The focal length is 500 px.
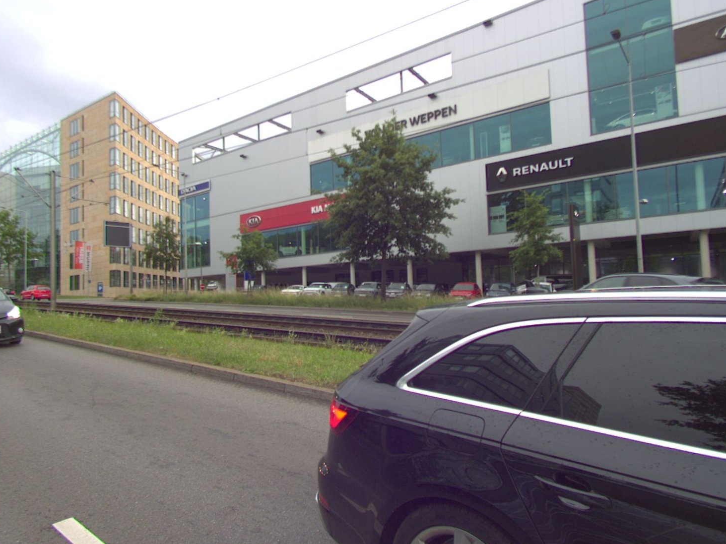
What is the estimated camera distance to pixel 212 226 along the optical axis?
186 ft

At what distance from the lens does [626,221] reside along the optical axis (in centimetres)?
3136

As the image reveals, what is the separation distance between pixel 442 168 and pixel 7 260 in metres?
59.6

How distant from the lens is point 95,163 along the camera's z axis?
72.2m

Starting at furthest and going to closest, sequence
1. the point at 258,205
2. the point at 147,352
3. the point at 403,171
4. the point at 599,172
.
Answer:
the point at 258,205 → the point at 599,172 → the point at 403,171 → the point at 147,352

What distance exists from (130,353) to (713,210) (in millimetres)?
31520

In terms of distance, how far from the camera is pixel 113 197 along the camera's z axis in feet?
227

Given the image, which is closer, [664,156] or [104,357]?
[104,357]

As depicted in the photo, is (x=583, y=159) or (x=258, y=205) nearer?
(x=583, y=159)

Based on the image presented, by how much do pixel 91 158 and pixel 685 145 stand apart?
74791 millimetres

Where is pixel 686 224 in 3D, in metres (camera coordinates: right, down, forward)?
(18.76, -2.68, 29.51)

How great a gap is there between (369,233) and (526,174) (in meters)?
12.1

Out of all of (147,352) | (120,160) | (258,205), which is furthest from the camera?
(120,160)

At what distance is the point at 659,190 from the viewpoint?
99.8ft

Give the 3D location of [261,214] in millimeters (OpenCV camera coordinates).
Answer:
(-10638, -5870, 51304)

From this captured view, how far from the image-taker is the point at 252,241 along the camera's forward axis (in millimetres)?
37446

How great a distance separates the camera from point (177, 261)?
45.8 meters

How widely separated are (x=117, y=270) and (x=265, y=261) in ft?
139

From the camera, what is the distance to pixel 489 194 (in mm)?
36648

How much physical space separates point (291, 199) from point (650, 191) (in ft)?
101

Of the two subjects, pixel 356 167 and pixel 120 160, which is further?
pixel 120 160

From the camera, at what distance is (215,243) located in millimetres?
56163

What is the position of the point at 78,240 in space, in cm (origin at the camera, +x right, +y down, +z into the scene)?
(-4370, -476, 7430)
